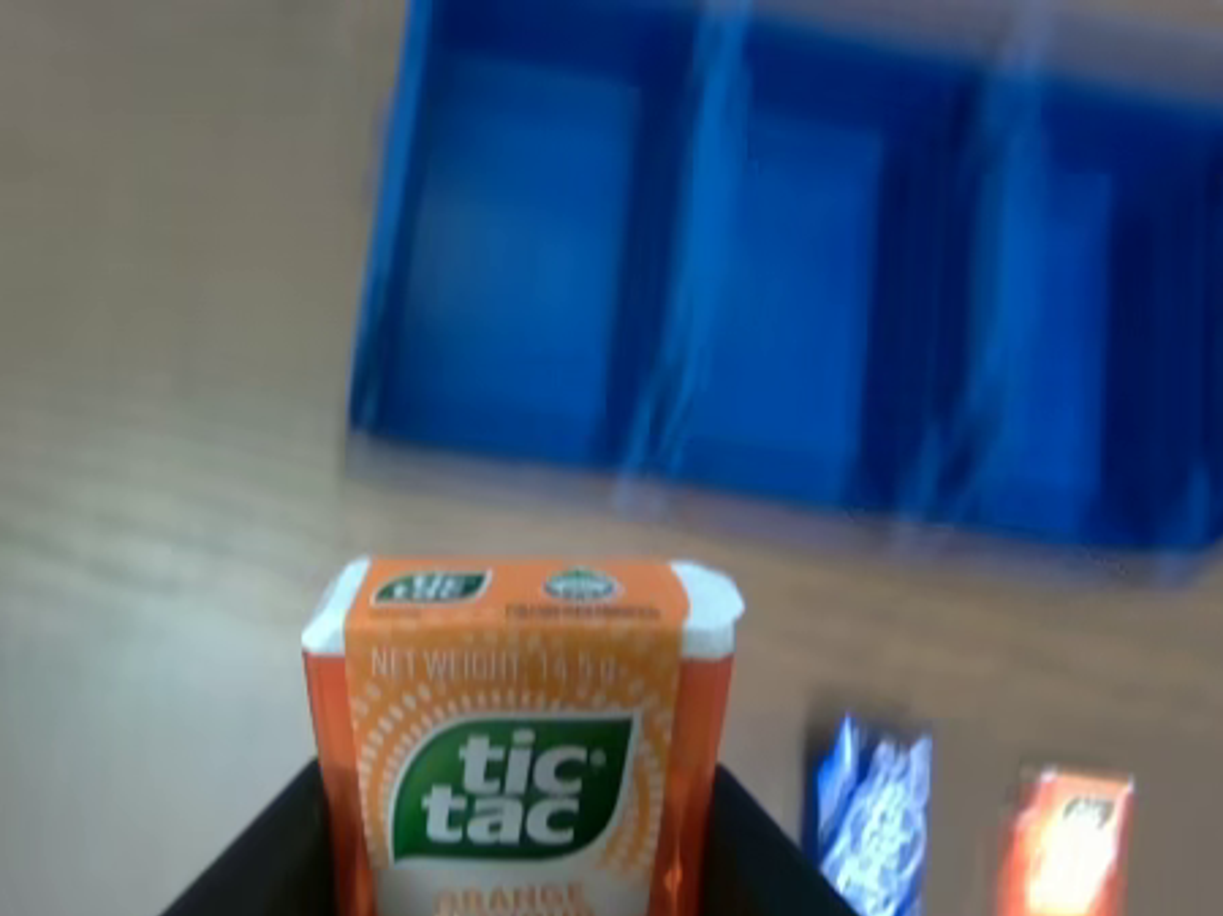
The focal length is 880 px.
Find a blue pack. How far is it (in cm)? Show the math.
Location: (876, 814)
Opposite edges: (802, 828), (927, 840)
Size in pixels = √((927 - 802)² + (840 - 828)²) = 126 px
Physical size ≈ 4.5 cm
Distance from the camera = focal length · physical size / size in pixels = 880 · 4.5 / 126 = 31.4 cm
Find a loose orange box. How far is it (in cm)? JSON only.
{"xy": [1066, 868], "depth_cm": 34.4}
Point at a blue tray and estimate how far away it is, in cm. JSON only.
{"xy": [697, 324], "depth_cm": 25.8}
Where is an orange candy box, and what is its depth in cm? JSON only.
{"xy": [525, 762], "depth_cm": 6.7}
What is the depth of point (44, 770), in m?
0.300
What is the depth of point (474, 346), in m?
0.333
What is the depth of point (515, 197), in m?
0.341
